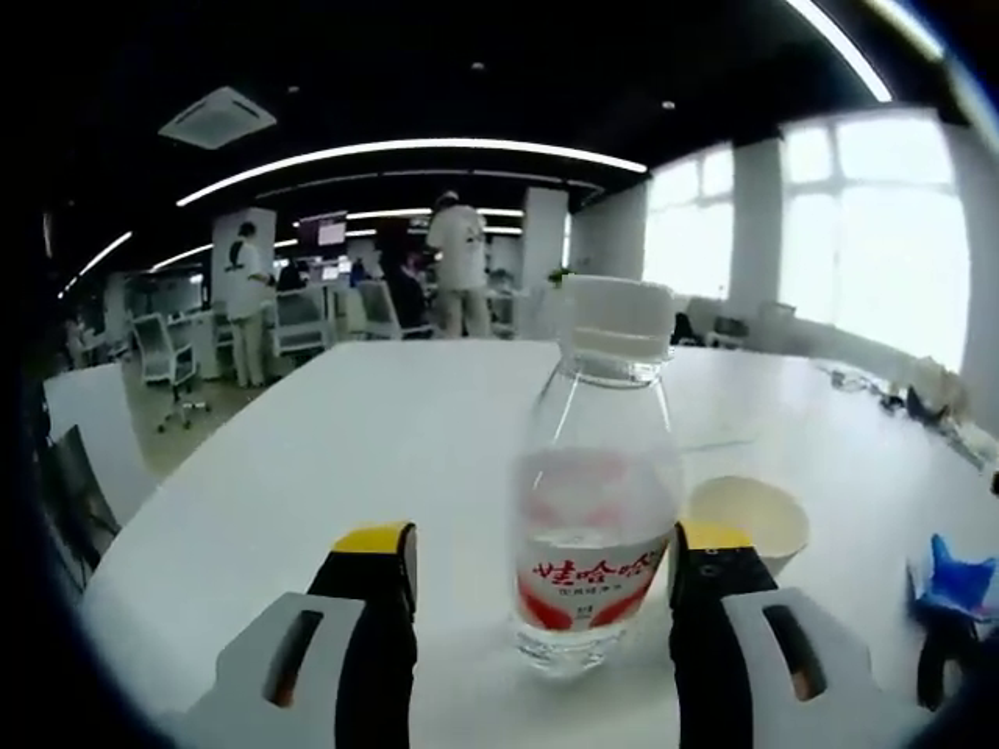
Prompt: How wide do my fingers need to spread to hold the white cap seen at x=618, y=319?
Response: 1.8 centimetres

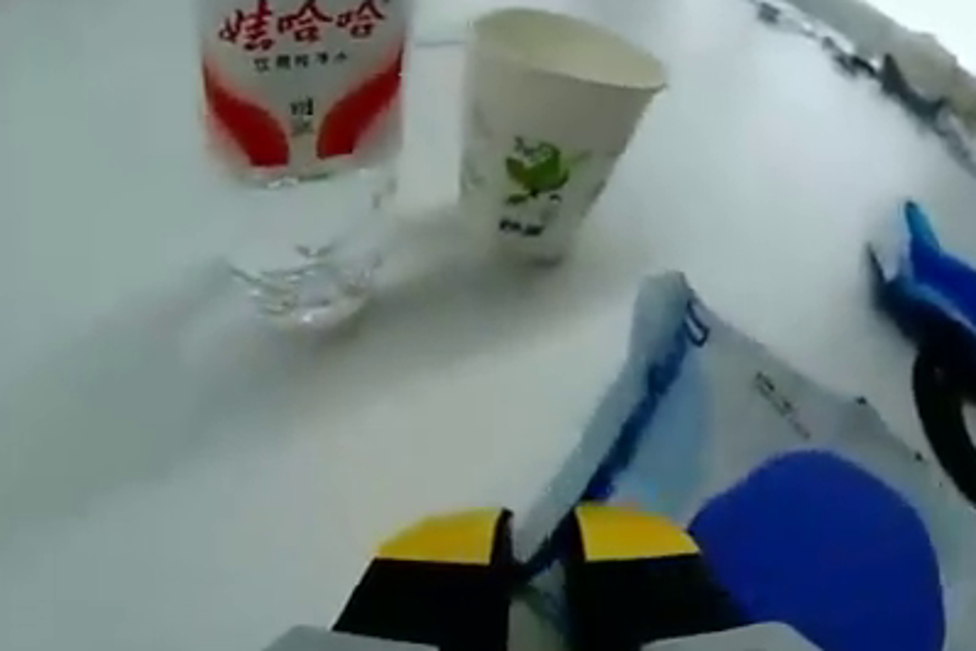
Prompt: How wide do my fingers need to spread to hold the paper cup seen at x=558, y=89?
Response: 5.6 centimetres

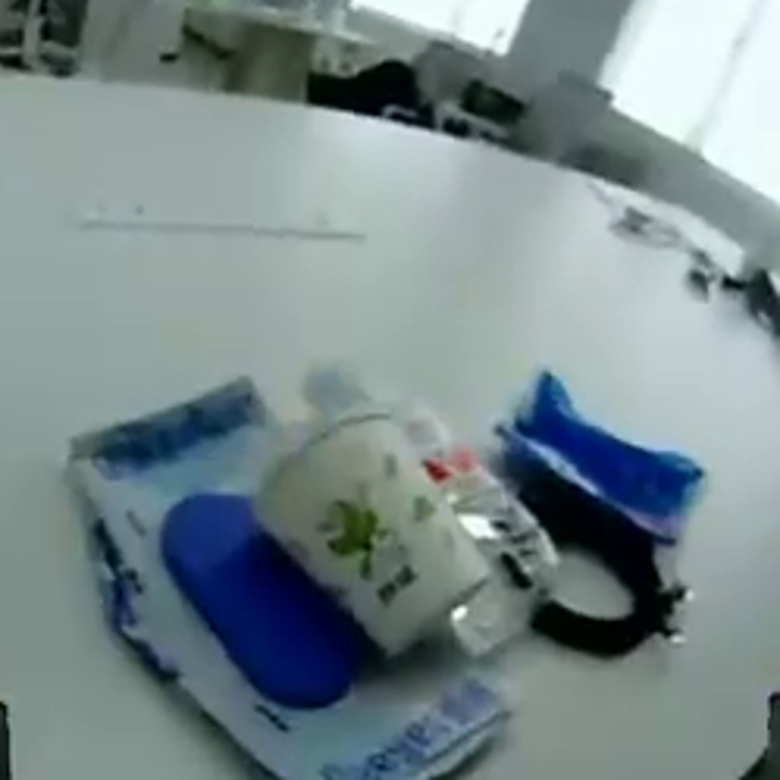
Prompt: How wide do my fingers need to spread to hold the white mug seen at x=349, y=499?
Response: 5.8 centimetres

